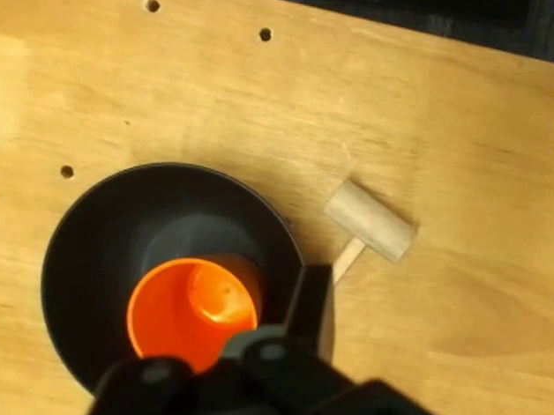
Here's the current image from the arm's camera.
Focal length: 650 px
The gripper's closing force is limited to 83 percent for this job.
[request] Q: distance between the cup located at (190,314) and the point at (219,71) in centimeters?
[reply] about 17.3 centimeters
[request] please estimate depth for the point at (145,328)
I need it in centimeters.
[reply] about 43.7 centimeters
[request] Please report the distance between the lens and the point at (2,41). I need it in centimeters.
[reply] about 50.6 centimeters
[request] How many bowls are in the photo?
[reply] There is one bowl.
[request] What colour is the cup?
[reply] Bright orange.
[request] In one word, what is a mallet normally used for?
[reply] Hitting
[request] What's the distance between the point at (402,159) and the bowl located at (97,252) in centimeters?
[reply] about 22.5 centimeters
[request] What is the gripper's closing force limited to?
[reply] It is limited to 83 percent.
